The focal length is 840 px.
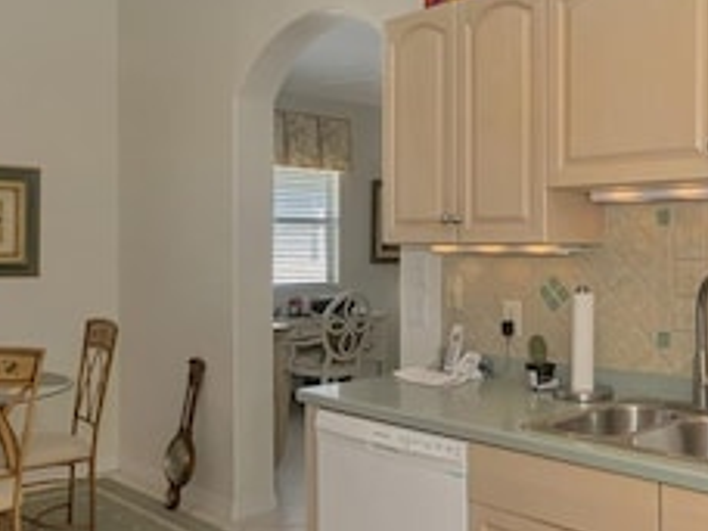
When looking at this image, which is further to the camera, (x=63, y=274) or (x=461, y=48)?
(x=63, y=274)

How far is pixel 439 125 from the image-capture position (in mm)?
2538

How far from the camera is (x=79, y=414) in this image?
4.50 metres

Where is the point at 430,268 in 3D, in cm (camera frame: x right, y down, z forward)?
(30, 1, 310)

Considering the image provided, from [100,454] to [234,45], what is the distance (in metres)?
2.53

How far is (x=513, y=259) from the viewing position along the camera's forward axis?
2782 mm

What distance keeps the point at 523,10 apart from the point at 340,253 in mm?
5613

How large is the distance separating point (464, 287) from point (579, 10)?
3.71ft

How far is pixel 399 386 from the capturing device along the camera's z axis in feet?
8.86

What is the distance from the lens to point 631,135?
2.00 m

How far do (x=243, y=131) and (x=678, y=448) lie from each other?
8.92 feet

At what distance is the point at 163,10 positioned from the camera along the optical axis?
4781mm

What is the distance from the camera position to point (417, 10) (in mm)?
2889

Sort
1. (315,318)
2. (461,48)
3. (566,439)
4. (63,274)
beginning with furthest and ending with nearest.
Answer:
(315,318)
(63,274)
(461,48)
(566,439)

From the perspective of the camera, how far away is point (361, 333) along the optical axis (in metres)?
7.02

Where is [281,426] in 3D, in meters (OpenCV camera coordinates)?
(-0.45, 1.08, 5.73)

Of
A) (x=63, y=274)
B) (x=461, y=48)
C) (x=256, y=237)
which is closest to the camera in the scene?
(x=461, y=48)

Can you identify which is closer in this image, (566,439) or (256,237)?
(566,439)

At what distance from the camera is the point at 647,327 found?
237 centimetres

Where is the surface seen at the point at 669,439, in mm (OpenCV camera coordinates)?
(834, 455, 2131)

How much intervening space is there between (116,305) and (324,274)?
2.82m

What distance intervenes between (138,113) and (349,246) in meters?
3.22
